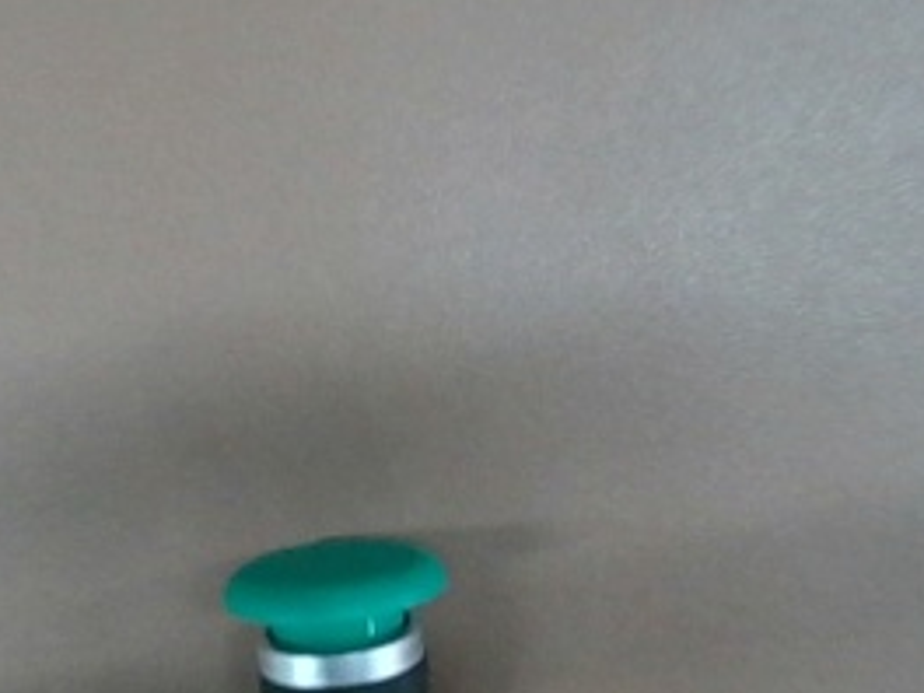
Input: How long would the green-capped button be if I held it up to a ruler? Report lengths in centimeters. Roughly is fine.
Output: 4 cm
